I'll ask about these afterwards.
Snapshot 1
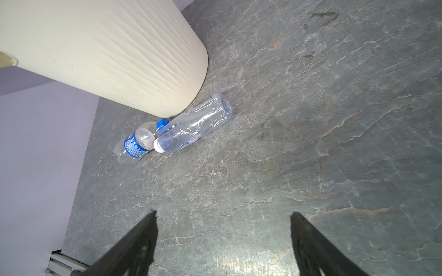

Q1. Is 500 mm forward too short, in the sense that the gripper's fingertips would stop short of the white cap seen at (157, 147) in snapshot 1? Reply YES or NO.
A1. NO

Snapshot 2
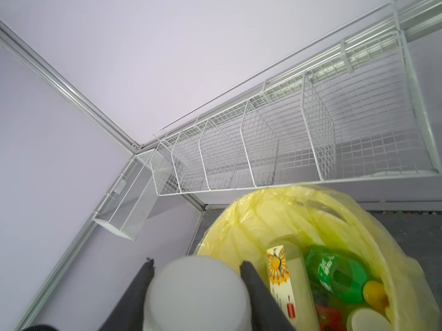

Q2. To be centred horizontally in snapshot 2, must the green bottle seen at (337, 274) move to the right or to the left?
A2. Left

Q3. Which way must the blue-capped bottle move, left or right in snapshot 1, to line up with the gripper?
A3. Right

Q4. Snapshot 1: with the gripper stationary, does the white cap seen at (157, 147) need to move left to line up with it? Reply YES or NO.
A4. NO

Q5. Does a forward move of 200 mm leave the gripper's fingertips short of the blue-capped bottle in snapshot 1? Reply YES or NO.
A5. YES

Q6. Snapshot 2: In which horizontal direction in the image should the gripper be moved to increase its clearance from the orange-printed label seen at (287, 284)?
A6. Left

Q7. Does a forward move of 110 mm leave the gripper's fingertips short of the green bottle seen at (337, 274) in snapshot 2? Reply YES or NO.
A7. YES

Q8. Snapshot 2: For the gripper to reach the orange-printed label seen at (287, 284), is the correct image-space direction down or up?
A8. Down

